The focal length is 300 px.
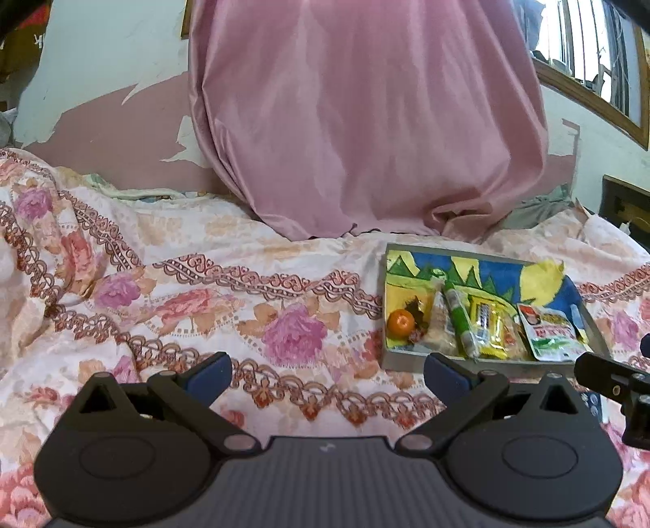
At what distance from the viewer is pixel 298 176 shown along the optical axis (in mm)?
690

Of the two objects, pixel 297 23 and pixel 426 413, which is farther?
pixel 297 23

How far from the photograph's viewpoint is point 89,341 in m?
0.29

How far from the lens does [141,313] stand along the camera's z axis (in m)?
0.35

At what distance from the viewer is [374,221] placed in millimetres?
770

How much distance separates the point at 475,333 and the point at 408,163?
18.51 inches

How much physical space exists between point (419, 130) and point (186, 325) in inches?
23.85

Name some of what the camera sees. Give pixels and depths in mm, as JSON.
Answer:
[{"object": "pink curtain", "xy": [365, 122], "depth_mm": 624}, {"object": "floral bedspread", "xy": [211, 300], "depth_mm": 382}]

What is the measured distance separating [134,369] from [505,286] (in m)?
0.57

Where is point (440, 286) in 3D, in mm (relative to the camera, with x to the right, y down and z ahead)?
(160, 7, 413)

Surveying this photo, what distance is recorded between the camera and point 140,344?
30.4 centimetres

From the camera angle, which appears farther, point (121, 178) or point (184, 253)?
point (121, 178)

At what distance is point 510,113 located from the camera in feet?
1.69

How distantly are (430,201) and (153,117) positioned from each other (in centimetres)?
81.2

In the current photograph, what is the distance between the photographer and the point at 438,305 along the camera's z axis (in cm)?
37.4

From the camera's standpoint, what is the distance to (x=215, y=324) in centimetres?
34.8

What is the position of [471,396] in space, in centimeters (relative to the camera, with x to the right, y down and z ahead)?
(4.1, 3.3, 7.6)

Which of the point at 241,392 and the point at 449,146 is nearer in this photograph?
the point at 241,392
